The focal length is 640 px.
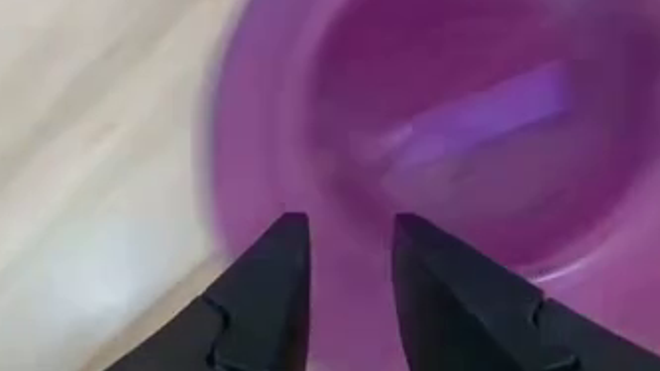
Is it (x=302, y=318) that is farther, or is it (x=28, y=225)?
(x=28, y=225)

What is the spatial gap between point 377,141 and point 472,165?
0.026m

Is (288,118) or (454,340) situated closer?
(454,340)

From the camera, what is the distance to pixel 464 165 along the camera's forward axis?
17.5 cm

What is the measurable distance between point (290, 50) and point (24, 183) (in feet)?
0.309

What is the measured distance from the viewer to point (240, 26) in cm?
16.9

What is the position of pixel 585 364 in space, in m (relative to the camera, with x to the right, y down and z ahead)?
(0.023, 0.016, 0.062)

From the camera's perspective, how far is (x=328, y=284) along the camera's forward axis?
191mm

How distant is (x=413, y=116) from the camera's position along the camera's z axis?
6.78 inches

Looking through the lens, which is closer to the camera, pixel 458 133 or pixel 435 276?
pixel 435 276

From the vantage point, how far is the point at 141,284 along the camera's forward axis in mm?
201

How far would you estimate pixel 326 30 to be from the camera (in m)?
0.167

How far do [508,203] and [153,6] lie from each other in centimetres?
11.0

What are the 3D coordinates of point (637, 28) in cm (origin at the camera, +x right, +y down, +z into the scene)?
(7.5, -3.9, 15.9)

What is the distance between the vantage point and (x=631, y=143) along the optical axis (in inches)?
6.66

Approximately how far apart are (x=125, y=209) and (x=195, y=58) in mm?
53

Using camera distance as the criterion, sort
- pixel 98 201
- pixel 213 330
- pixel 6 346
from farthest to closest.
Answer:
pixel 6 346
pixel 98 201
pixel 213 330

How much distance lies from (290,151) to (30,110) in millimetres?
79

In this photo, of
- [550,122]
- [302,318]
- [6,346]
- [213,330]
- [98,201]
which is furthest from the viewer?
[6,346]

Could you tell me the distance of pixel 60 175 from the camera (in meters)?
0.191

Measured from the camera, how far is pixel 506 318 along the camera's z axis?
0.231 ft

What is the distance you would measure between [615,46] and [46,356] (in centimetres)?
19.8

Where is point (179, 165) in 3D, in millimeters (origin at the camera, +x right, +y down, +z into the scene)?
(-44, -6, 186)
